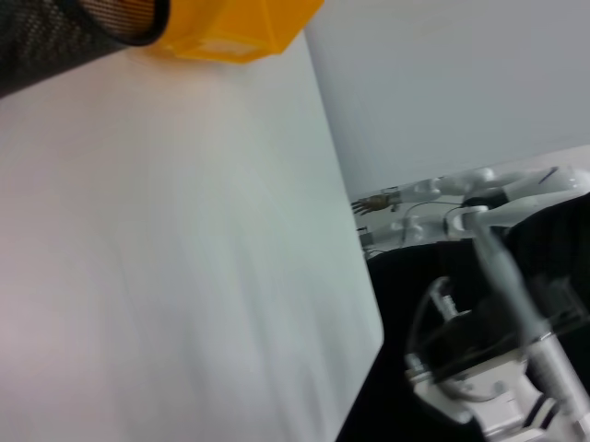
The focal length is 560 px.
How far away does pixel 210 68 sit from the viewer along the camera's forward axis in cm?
49.4

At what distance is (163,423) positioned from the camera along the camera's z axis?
34.8 centimetres

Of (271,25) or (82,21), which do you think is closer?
(82,21)

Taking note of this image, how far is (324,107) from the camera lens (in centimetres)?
81.9

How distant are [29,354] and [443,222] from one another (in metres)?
1.72

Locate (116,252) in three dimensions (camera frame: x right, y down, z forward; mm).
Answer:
(-104, 18, 340)

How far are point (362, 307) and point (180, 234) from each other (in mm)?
397

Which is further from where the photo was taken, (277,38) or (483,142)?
(483,142)

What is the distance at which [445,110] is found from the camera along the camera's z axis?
2.495ft

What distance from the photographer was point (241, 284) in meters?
0.47

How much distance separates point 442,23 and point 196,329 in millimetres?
541

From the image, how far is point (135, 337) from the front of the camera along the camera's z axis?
13.42 inches

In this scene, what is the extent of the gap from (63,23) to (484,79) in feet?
2.08

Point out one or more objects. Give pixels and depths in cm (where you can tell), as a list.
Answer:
- pen holder (55,38): 21.7 cm
- bare desk (166,239): 38.7 cm
- trash can (230,28)

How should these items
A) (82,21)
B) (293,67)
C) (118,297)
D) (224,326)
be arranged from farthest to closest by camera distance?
(293,67), (224,326), (118,297), (82,21)

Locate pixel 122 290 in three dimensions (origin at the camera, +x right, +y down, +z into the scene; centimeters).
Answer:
(-10.0, 4.1, 33.8)

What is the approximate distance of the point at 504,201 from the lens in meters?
2.00

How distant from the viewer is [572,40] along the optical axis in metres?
0.69
